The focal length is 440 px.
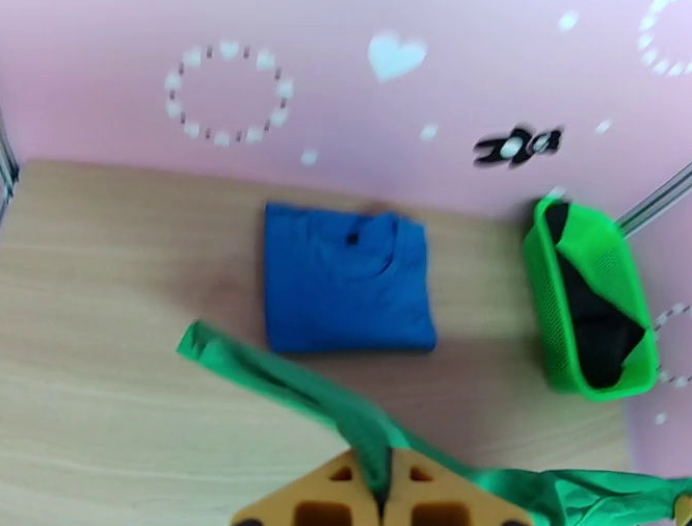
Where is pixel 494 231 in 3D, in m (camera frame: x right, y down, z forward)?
(0.274, -0.058, 0.777)

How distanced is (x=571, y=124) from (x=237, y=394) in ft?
1.98

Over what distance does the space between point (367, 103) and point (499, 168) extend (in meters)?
0.26

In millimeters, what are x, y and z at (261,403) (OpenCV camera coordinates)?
(-106, 173, 512)

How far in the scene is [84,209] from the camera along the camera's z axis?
0.53 m

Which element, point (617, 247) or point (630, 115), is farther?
point (617, 247)

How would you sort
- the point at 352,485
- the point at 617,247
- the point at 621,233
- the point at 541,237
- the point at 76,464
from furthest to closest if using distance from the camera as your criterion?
the point at 621,233 > the point at 617,247 > the point at 541,237 > the point at 76,464 > the point at 352,485

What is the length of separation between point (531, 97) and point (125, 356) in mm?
626

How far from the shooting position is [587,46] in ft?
1.42

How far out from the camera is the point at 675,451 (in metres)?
0.61

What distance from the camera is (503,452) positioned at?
583mm

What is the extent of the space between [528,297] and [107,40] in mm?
767

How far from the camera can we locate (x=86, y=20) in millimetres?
358

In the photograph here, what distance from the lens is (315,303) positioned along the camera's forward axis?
0.58 meters

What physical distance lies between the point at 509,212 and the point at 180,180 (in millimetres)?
583

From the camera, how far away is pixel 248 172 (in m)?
0.63

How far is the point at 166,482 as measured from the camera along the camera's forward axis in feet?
1.40

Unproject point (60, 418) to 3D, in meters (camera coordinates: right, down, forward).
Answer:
(-0.351, 0.188, 0.410)

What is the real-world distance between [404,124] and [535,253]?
342 millimetres

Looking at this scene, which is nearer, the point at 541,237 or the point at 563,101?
the point at 563,101

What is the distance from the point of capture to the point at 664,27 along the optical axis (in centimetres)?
38.2

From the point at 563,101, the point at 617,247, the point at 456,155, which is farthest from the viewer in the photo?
the point at 617,247
